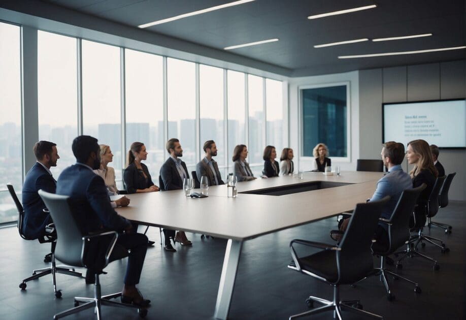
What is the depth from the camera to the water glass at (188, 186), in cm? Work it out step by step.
Opposite edges: (188, 178), (188, 196)
Real size across the line of sight ~ 19.1 cm
Size in the image = 196 - 178 = 18 px
Focal length ~ 430 px
Distance = focal length * real size / size in the image = 430 * 19.1 / 18 = 456.3 cm
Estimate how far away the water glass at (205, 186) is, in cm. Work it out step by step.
Opposite edges: (204, 176), (204, 195)
Real size across the line of sight ~ 19.9 cm
Size in the image = 195 - 176 = 19 px
Distance = focal length * real size / size in the image = 430 * 19.9 / 19 = 450.4 cm
